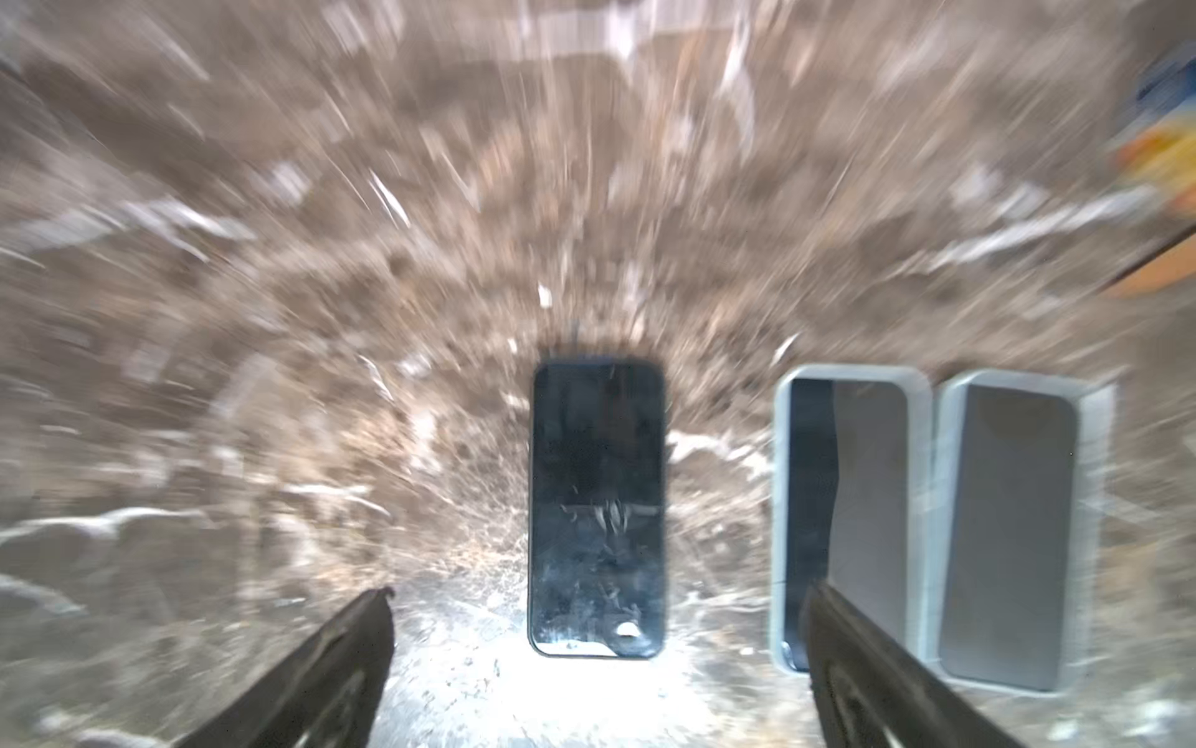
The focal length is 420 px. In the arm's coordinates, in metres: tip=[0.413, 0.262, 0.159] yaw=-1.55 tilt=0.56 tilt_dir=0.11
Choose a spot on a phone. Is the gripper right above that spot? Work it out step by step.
Phone: pixel (596, 509)
Spot straight below the gripper: (607, 490)
Error right in the image ≈ -0.006 m
Error up in the image ≈ -0.010 m
Image right, in the arm's axes = (cos(yaw), sin(yaw)) = (cos(-1.55), sin(-1.55)) = (0.021, -1.000)
Image up, in the arm's axes = (-sin(yaw), cos(yaw)) = (1.000, 0.021)
Move = error right · image right + error up · image up = -0.006 · (0.021, -1.000) + (-0.010) · (1.000, 0.021) = (-0.010, 0.006) m
New position = tip + move = (0.413, 0.262) + (-0.010, 0.006) = (0.403, 0.268) m
Distance to move = √((-0.010)² + 0.006²) = 0.012 m
Lined up (within 0.02 m)? 0.012 < 0.02, so yes
